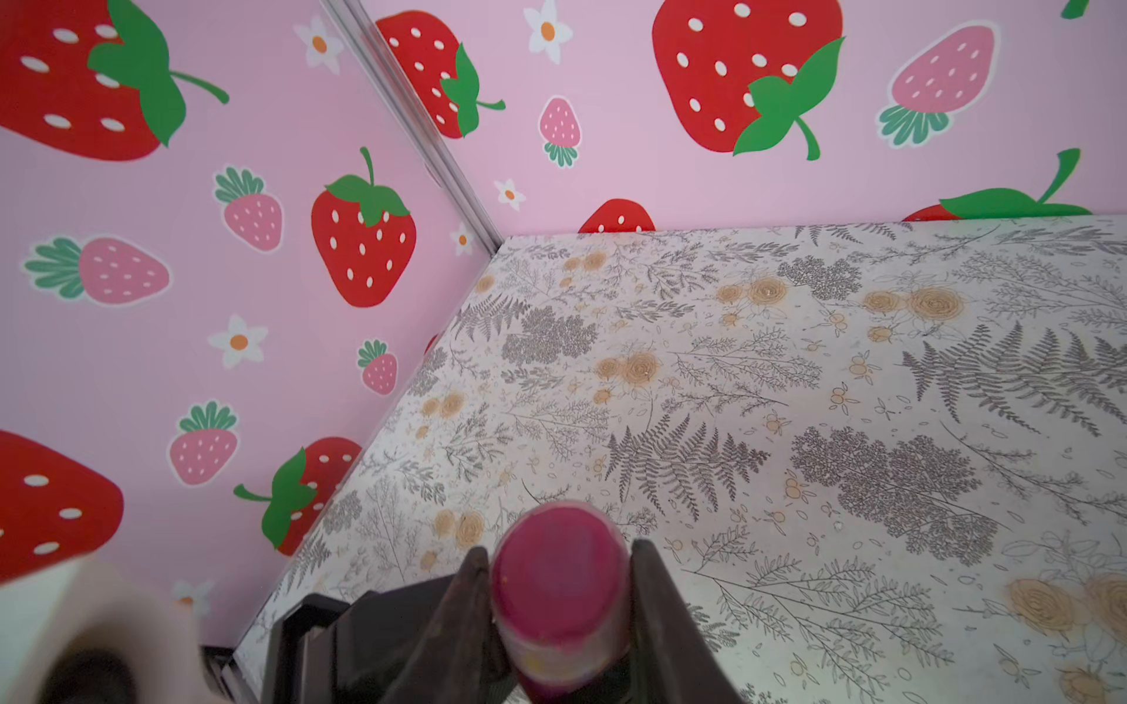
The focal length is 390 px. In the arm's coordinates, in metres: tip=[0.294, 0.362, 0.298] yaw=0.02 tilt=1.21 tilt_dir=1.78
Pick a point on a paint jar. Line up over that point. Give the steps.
Paint jar: at (584, 582)
Where the gripper would land: (559, 570)
Gap right in the image: about 0.009 m
Gap up in the image: about -0.004 m
Image right, in the arm's axes = (cos(yaw), sin(yaw)) = (cos(0.02), sin(0.02)) = (1.000, 0.020)
Image up, in the arm's axes = (-sin(yaw), cos(yaw)) = (-0.020, 1.000)
Move = gap right * image right + gap up * image up = 0.009 * (1.000, 0.020) + (-0.004) * (-0.020, 1.000) = (0.009, -0.004) m
New position = tip + move = (0.294, 0.362) + (0.009, -0.004) = (0.303, 0.358) m
Length of the move = sqrt(0.009^2 + (-0.004)^2) = 0.010 m
Lined up before moving (within 0.02 m)? 0.010 < 0.02, so yes
